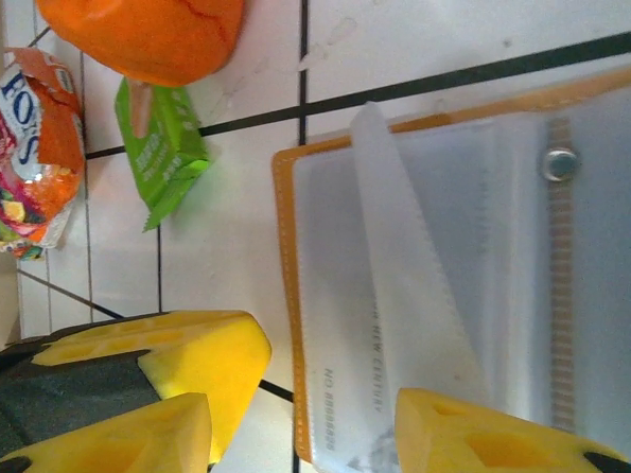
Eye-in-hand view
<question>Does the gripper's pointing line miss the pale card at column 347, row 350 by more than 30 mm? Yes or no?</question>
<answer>No.</answer>
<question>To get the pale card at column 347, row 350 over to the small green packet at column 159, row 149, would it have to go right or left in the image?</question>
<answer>Left.</answer>
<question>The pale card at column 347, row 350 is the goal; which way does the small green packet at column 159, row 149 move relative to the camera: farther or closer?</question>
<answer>Closer.</answer>
